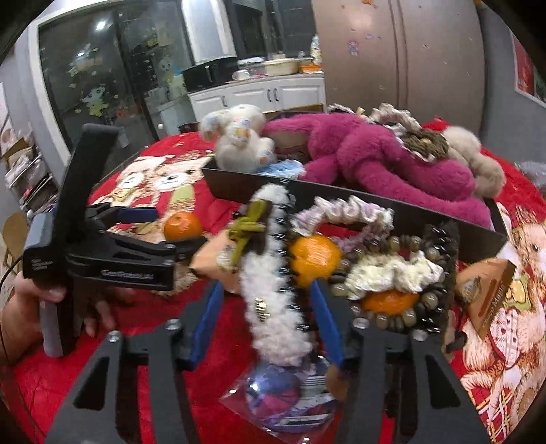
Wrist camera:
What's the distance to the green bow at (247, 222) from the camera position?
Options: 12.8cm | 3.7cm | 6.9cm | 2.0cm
12.8cm

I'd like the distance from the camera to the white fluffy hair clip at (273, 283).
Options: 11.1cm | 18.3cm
11.1cm

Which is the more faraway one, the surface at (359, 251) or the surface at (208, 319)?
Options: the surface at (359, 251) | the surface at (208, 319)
the surface at (359, 251)

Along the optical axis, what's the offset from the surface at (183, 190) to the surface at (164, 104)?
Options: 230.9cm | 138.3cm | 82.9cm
138.3cm

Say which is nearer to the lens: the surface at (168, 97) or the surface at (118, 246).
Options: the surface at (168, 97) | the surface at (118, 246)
the surface at (118, 246)

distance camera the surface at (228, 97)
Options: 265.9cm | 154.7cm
154.7cm

